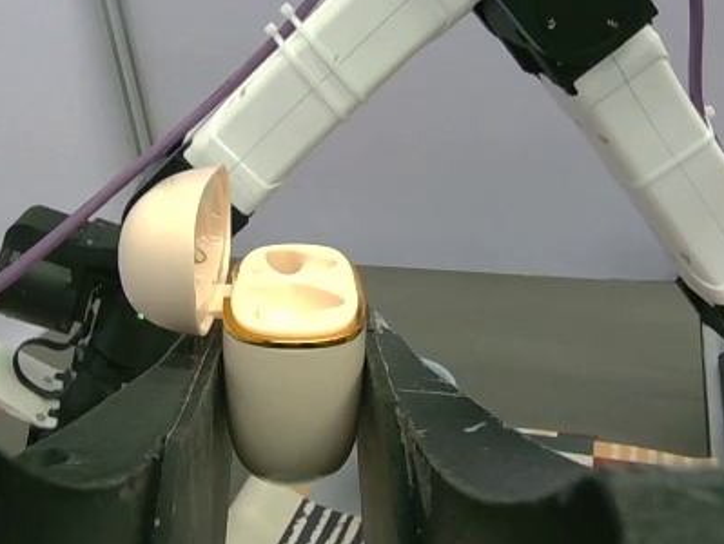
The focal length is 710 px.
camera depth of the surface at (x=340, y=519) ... 52.3 centimetres
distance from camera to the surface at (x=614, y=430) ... 58.6 centimetres
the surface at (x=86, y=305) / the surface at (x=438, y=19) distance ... 26.3 centimetres
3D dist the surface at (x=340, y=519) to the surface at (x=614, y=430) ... 22.9 centimetres
